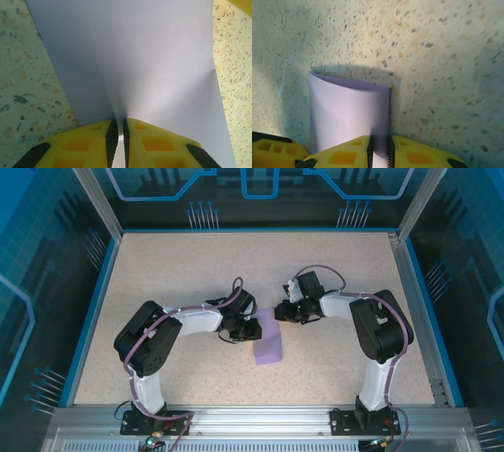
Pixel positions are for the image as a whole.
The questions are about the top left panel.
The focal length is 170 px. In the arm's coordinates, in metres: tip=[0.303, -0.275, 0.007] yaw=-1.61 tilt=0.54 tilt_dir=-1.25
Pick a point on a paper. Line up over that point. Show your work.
Paper: at (128, 39)
Spot straight below the gripper: (117, 126)
Error right in the picture: about 0.005 m
Error up in the picture: about 0.048 m
Picture right, in the arm's axes = (cos(yaw), sin(yaw)) = (cos(-1.61), sin(-1.61)) = (-0.039, -0.999)
Picture up, in the arm's axes = (-sin(yaw), cos(yaw)) = (0.999, -0.039)
Move = error right * picture right + error up * picture up = 0.005 * (-0.039, -0.999) + 0.048 * (0.999, -0.039) = (0.048, -0.007) m
Goal = tip + move = (0.303, -0.275) + (0.048, -0.007) = (0.351, -0.282) m
Length of the move = sqrt(0.048^2 + (-0.007)^2) = 0.049 m
Lined up to begin with (within 0.02 m)? 0.049 >= 0.02, so no
